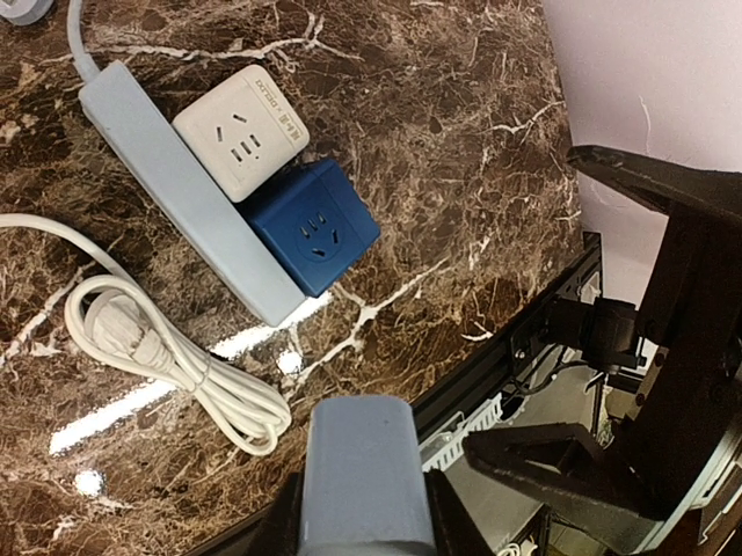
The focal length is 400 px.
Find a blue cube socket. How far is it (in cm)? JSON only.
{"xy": [307, 214], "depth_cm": 21.4}
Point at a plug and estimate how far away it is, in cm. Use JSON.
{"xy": [244, 130], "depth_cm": 18.7}
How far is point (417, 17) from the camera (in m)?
0.307
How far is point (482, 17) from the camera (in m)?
0.357
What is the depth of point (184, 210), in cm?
18.3
